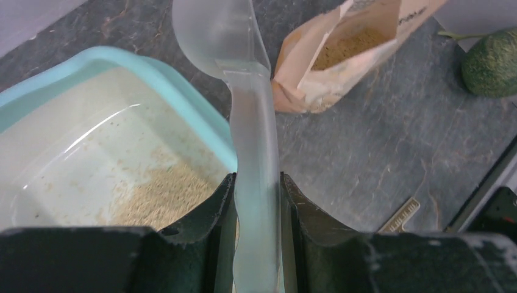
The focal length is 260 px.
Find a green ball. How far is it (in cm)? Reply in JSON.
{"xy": [489, 65], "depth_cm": 44.1}
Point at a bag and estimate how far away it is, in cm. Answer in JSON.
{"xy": [343, 43], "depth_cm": 30.3}
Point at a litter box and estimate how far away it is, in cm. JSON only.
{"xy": [108, 118], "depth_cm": 39.8}
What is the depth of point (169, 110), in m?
0.416
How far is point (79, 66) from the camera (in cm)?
25.3
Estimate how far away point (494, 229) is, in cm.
46.2
